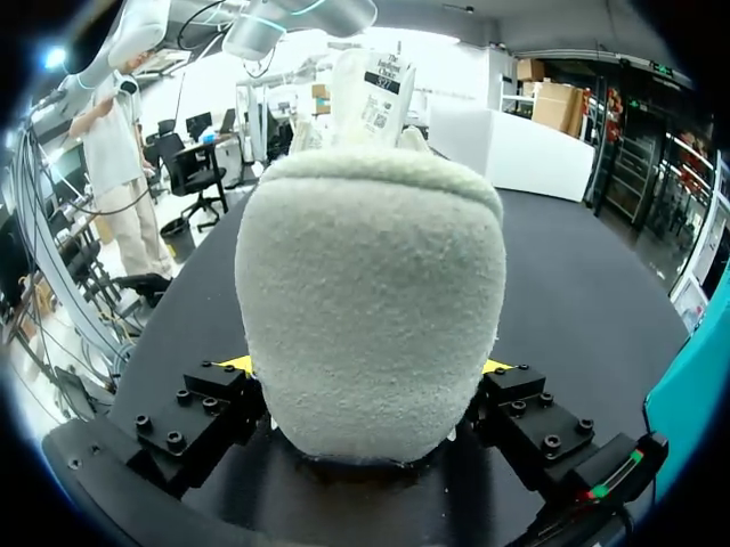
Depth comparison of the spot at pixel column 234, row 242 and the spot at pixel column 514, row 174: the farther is the spot at pixel column 514, row 174.
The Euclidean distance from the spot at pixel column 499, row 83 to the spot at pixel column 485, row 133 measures 497.1 cm.
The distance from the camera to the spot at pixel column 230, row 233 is 24.8 cm.
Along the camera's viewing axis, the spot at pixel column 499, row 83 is 312.0 cm out.
